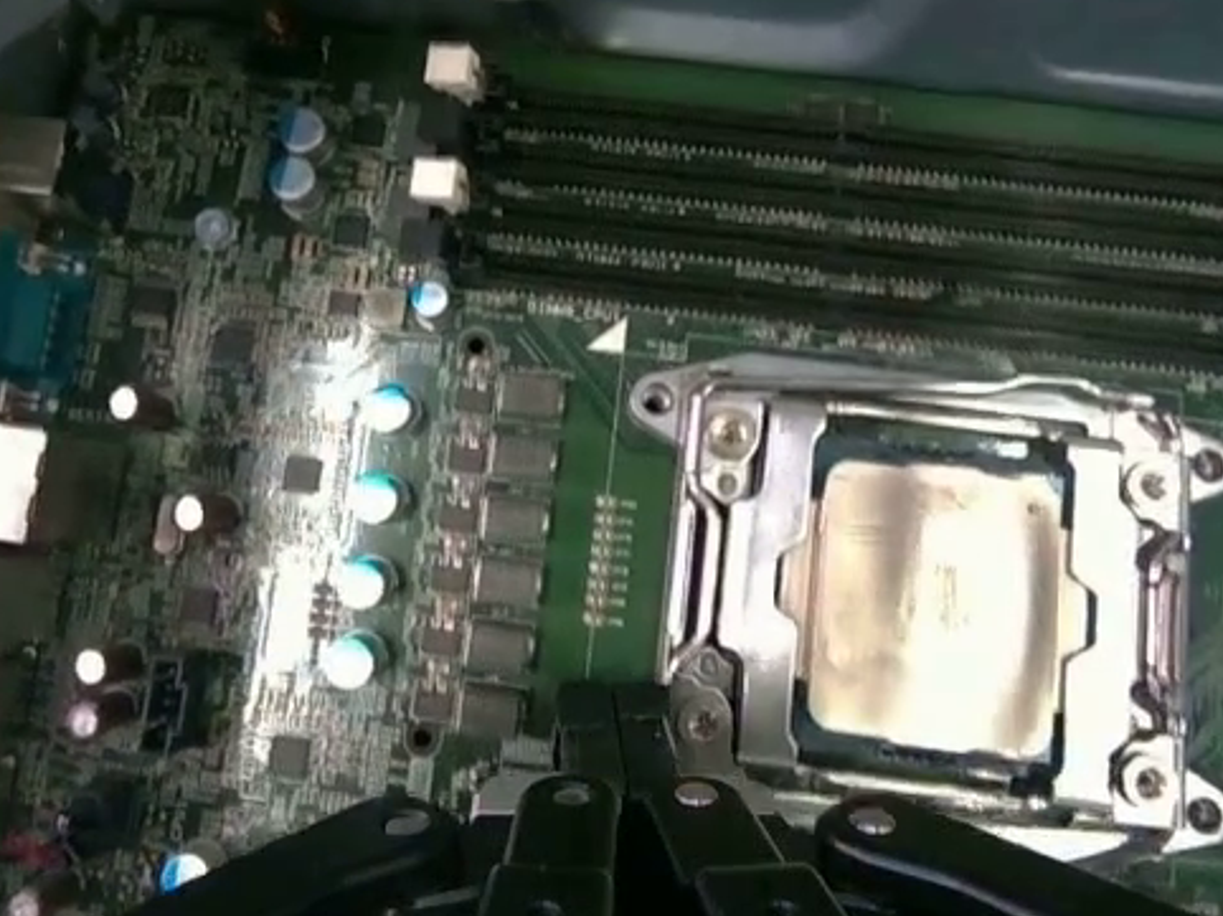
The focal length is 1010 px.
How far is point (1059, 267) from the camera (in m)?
0.175
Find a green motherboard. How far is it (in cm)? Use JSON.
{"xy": [277, 320], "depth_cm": 17.8}
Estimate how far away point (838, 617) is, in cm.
16.0
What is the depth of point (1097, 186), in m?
0.177
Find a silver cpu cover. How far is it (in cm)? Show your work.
Pixel: (932, 567)
Edges: (672, 604), (1187, 608)
Size in pixels = sqrt((1187 - 672)^2 + (608 - 604)^2) = 515 px
Real size ≈ 8.3 cm
Depth = focal length * real size / size in pixels = 1010 * 8.3 / 515 = 16.3 cm
